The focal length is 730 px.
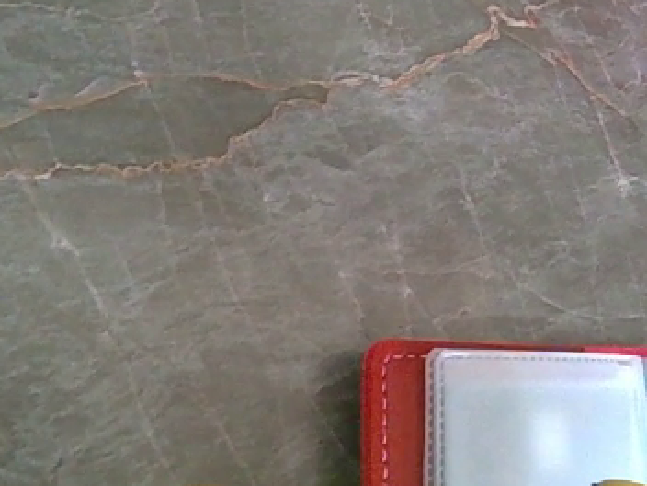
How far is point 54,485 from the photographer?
113 millimetres

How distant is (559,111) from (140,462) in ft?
0.412

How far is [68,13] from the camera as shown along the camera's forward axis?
0.131 meters

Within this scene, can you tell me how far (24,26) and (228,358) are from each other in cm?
6.6

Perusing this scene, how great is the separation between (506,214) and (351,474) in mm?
68

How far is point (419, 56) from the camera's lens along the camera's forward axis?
16.2 centimetres

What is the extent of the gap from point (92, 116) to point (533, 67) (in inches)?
4.16

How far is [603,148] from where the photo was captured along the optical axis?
0.590 ft

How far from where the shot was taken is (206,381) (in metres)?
0.126

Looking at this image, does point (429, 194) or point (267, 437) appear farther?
point (429, 194)

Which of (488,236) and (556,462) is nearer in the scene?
(556,462)

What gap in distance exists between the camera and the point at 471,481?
128mm

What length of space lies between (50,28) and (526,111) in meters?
0.105

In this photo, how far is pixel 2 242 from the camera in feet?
0.388

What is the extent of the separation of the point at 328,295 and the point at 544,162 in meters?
0.068

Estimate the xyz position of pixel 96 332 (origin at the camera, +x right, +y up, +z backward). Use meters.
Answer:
(-0.036, -0.014, -0.121)

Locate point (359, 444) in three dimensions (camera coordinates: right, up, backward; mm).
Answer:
(7, -38, -134)

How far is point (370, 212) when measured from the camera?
14.7 cm

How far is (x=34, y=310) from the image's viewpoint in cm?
11.8

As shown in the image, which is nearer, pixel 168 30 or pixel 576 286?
pixel 168 30

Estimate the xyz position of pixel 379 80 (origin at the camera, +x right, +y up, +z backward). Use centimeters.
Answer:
(1.2, 3.5, -15.6)
